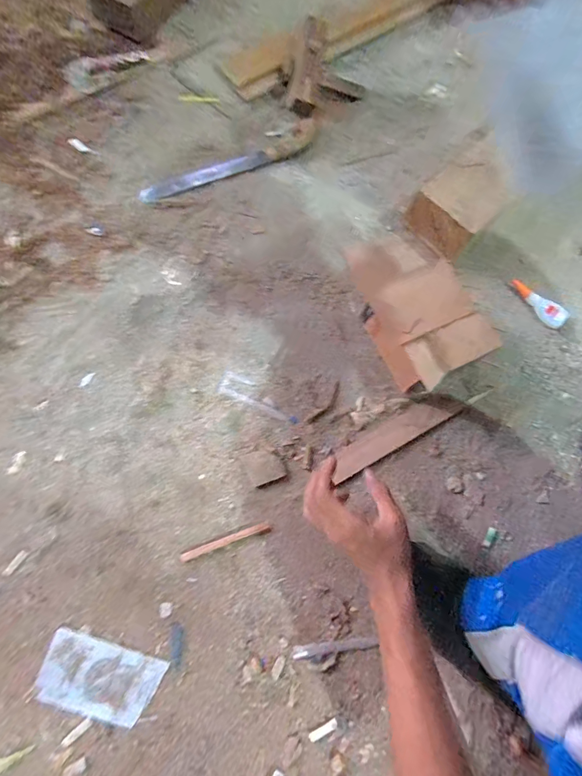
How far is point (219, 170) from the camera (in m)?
0.658
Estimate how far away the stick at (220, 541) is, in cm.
49.5
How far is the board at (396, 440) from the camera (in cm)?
55.1
